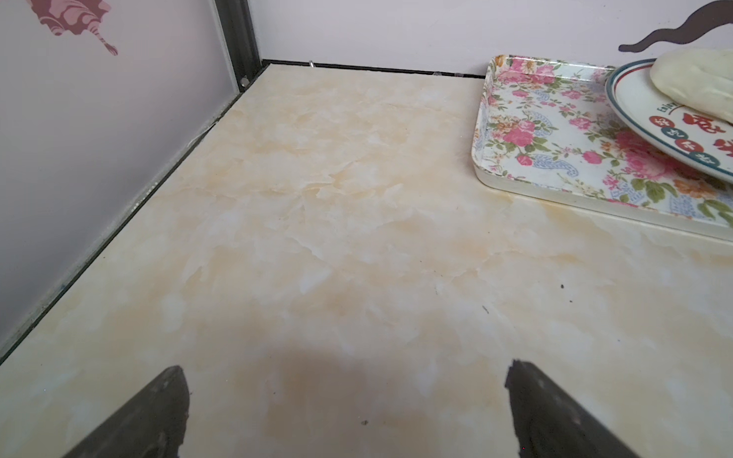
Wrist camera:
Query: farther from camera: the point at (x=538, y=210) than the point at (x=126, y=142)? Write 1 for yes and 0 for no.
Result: 0
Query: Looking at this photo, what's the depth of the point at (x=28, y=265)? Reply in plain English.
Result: Approximately 23.3 centimeters.
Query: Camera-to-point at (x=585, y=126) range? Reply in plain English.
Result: The camera is 30.1 centimeters from the point at (x=585, y=126).
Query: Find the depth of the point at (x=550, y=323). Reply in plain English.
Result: 19.3 centimeters.
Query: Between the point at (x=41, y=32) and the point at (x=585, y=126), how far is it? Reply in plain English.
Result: Just about 44.4 centimeters.
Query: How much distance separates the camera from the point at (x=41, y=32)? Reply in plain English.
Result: The point at (x=41, y=32) sits about 21.9 centimeters away.
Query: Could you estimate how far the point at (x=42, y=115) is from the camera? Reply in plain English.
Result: Around 23.0 centimeters.
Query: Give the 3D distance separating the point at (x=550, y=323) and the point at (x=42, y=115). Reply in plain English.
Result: Around 37.1 centimeters, point to point.
